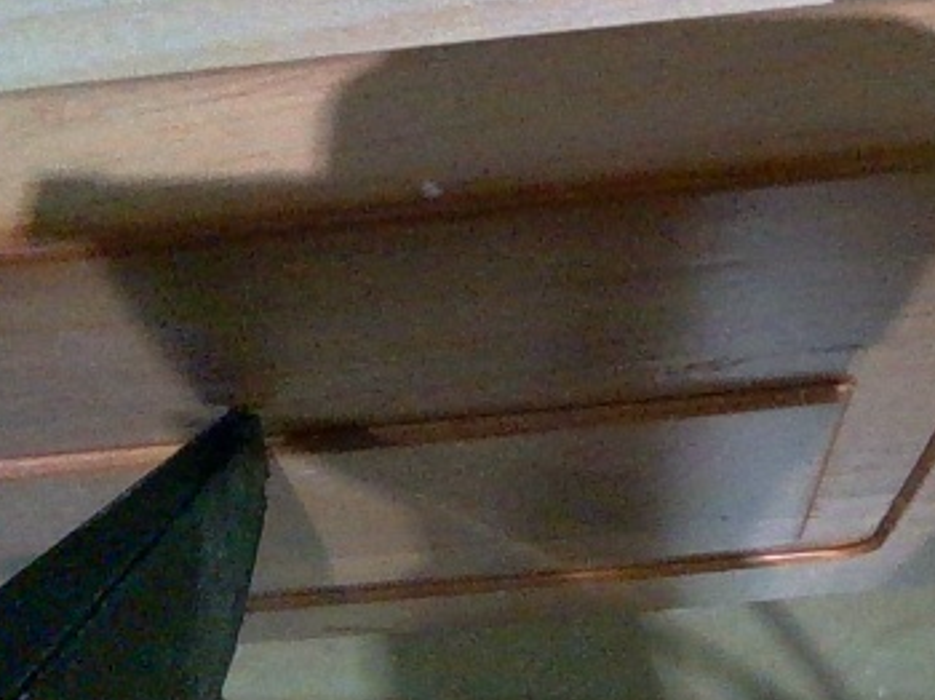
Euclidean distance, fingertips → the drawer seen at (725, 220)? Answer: I'd put it at 3cm.
